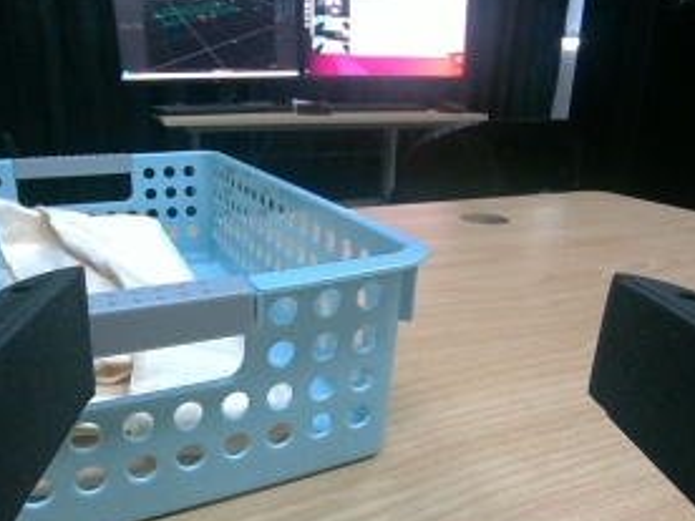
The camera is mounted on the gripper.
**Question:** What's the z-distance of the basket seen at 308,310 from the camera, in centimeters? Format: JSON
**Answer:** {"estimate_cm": 17}

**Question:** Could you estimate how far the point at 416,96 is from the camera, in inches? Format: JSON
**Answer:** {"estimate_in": 90}

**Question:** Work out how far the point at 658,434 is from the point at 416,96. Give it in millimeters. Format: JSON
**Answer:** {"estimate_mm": 2329}

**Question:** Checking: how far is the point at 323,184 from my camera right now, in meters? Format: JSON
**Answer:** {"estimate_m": 2.24}

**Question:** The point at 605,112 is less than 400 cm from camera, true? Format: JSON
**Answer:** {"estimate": true}

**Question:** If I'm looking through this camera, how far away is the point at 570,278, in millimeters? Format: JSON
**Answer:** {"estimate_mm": 418}

